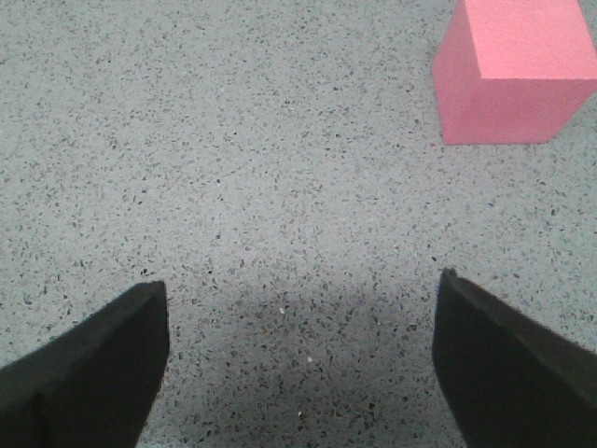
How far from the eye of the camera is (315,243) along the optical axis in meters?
0.239

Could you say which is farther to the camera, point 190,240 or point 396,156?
point 396,156

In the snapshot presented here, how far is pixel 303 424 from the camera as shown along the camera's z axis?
20.4 centimetres

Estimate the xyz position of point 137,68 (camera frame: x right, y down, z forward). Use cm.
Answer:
(-10.0, -8.3, 28.6)

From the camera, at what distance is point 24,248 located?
237mm

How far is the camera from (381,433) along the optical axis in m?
0.203

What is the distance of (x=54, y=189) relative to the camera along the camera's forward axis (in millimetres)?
251

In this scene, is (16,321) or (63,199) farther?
(63,199)

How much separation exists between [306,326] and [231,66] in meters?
0.165

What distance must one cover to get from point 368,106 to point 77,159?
170 mm

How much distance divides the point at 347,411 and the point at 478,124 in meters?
0.160

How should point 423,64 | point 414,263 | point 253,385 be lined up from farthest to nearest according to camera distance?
point 423,64
point 414,263
point 253,385

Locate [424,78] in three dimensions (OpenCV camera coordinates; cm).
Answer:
(7.8, -7.7, 28.4)

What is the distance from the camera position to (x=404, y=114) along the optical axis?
0.273 m

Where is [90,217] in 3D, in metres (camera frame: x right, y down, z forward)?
(-0.111, 0.008, 0.244)

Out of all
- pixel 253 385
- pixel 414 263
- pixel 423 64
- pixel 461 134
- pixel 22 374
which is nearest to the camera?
pixel 22 374

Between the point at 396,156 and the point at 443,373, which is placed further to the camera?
the point at 396,156

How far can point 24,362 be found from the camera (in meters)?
0.072

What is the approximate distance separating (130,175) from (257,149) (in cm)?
7.2

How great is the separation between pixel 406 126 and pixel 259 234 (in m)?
0.108

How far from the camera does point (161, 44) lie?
29.4 centimetres

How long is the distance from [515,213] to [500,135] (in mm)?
44

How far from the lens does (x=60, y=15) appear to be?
303mm
